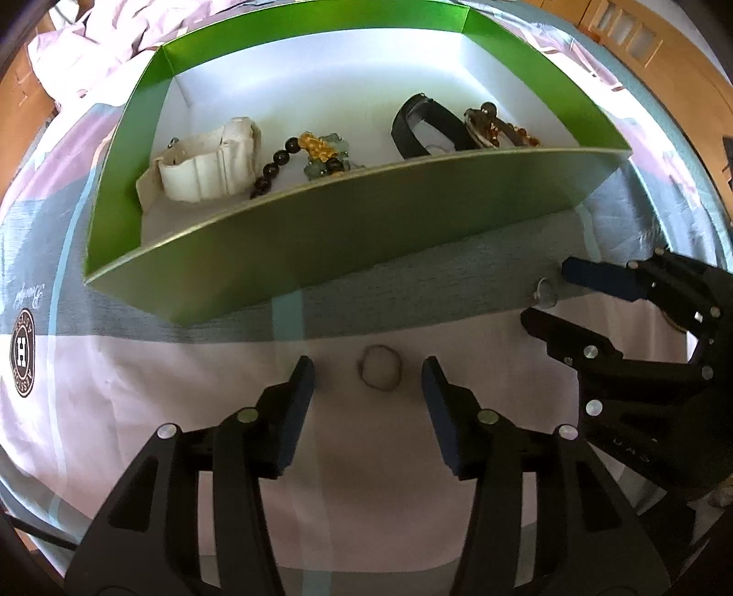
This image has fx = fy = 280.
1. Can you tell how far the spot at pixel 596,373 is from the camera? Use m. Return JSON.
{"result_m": 0.082}
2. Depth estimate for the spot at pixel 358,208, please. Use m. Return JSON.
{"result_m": 0.084}
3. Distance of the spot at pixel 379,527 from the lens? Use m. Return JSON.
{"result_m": 0.102}
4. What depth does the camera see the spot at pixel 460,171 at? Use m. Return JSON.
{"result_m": 0.081}
